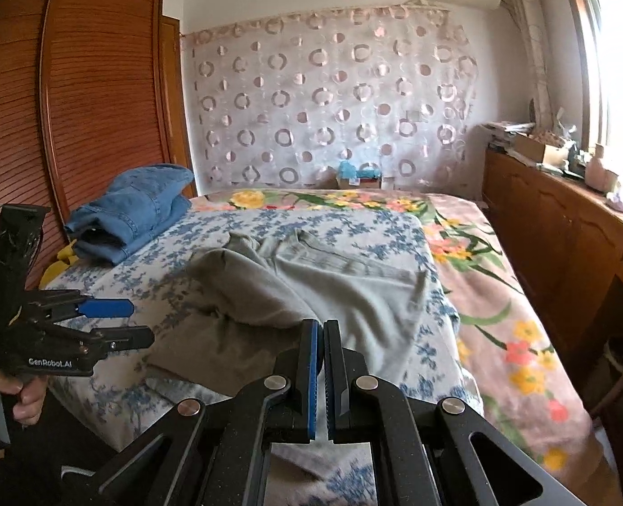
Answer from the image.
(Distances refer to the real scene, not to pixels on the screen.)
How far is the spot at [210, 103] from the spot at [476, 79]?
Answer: Estimated: 80.3 inches.
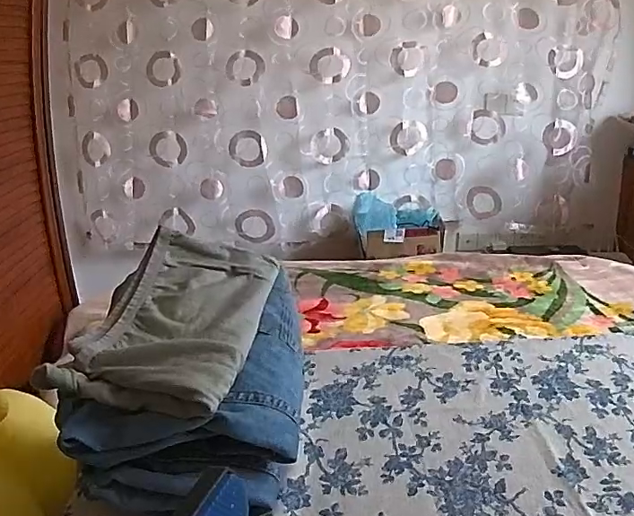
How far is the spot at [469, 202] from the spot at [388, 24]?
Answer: Estimated: 30.2 inches.
